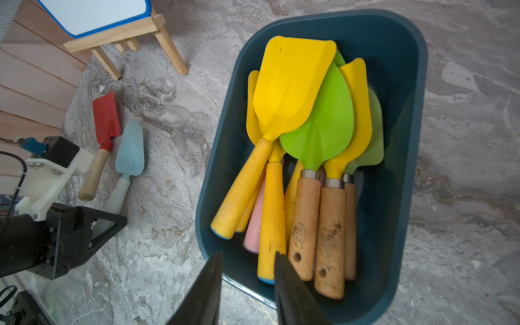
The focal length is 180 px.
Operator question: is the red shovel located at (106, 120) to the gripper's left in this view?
yep

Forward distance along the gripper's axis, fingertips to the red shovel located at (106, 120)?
289 millimetres forward.

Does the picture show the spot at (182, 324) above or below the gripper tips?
Below.

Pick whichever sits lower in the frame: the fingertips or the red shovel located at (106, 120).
The fingertips.

